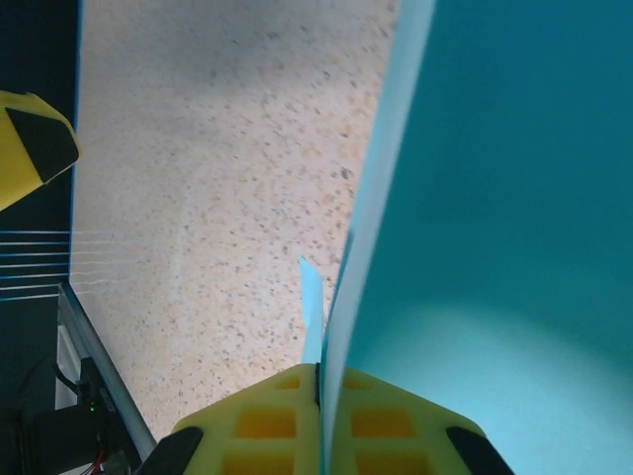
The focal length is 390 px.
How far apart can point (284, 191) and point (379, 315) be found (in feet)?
0.271

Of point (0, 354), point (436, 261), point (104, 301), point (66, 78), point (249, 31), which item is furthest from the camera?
point (0, 354)

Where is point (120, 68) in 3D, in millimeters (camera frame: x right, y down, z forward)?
(-201, -176, 390)

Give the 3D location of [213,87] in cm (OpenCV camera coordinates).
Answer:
(-6.6, -9.8, 24.5)

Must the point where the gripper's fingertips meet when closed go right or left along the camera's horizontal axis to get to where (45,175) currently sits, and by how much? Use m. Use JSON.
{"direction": "left", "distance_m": 0.111}

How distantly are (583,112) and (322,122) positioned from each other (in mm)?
100

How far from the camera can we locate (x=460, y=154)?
0.394ft

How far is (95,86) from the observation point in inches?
18.32

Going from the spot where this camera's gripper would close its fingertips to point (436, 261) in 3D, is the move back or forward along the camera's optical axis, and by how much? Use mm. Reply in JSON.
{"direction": "forward", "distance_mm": 34}

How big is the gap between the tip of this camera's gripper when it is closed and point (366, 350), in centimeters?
5.5

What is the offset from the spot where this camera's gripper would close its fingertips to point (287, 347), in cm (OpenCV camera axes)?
(-1.7, 1.8, 9.9)

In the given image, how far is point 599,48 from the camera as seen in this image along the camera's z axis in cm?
9.6

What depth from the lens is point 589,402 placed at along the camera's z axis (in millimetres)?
102

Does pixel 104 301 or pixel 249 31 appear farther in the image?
pixel 104 301

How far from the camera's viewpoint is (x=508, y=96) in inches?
4.36

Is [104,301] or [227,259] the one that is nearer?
[227,259]

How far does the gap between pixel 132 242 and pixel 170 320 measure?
109mm

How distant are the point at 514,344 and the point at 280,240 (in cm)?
11.6

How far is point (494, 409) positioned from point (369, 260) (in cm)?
6.2

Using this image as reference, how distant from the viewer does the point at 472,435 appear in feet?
0.198

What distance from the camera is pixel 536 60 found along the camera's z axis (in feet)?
0.347

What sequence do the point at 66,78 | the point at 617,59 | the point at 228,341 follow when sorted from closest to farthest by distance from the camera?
1. the point at 617,59
2. the point at 228,341
3. the point at 66,78

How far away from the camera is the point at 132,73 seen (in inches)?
14.25

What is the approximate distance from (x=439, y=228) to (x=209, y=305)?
0.572ft

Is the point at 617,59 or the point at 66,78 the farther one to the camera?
the point at 66,78

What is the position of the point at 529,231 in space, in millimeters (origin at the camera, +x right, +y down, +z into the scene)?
(60, -3, 109)

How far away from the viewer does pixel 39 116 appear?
0.473 ft
